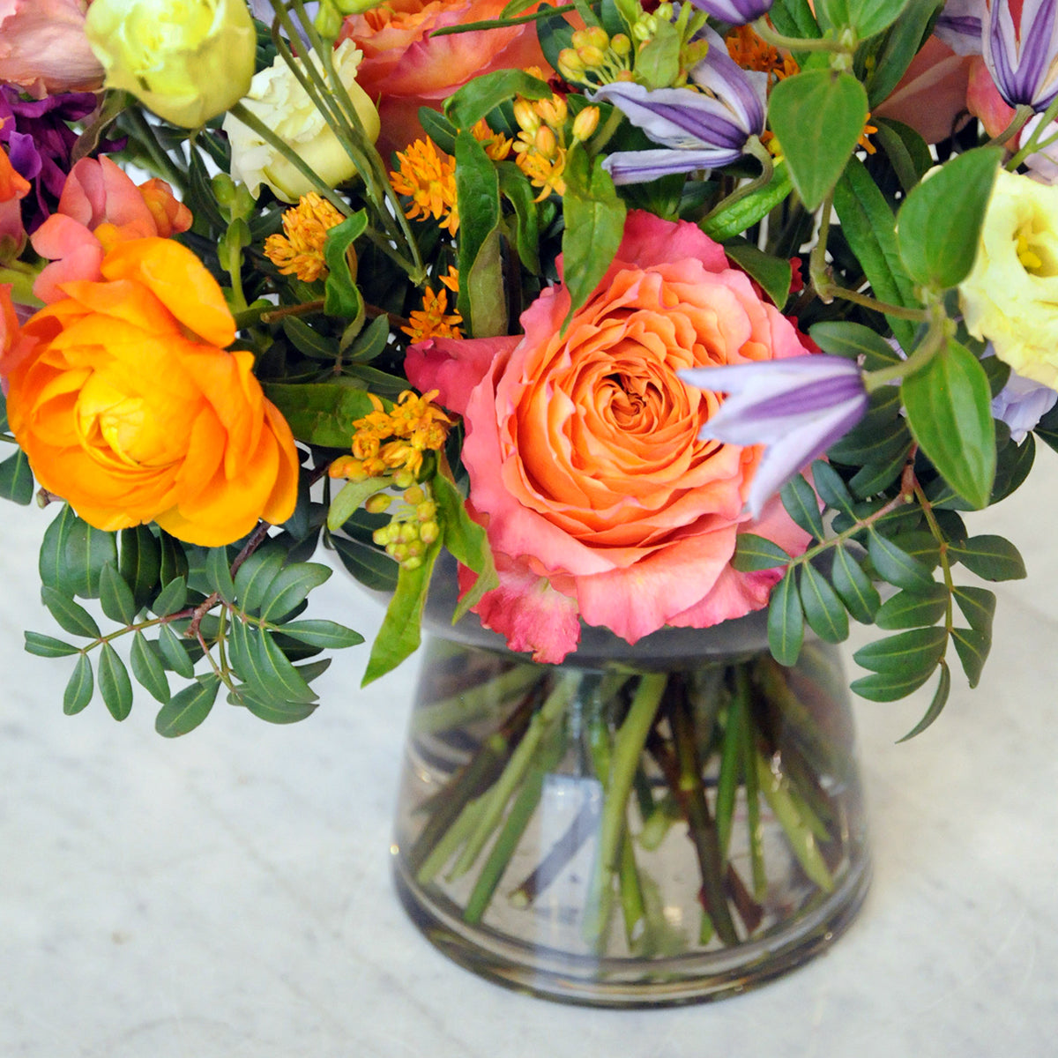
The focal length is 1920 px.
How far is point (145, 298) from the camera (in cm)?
45.4
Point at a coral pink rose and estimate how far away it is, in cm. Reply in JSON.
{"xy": [614, 448], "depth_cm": 48.6}
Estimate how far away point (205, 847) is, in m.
0.74
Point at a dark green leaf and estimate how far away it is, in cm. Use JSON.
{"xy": [589, 226], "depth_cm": 44.9}
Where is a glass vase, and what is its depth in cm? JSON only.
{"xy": [629, 814], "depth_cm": 64.4}
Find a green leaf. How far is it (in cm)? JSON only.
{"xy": [478, 242], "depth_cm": 47.4}
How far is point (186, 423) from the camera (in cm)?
45.7
